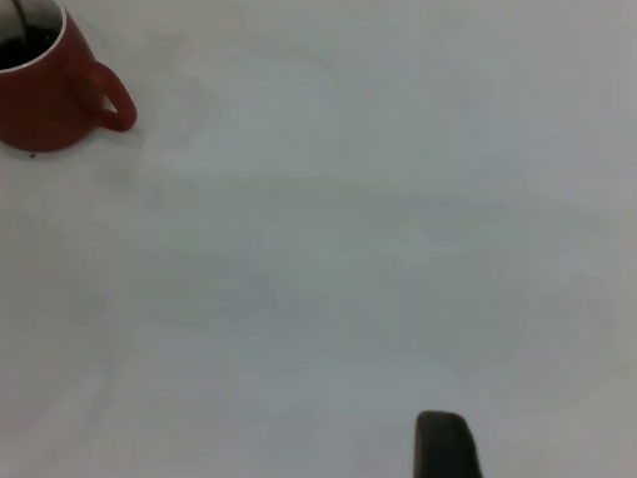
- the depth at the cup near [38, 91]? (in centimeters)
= 52.6
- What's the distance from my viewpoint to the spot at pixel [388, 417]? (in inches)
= 18.5
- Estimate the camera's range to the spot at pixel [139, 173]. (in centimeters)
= 56.4
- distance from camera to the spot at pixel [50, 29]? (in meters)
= 0.554
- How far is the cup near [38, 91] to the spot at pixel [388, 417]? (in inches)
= 12.6
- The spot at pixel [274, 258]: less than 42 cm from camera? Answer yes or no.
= no
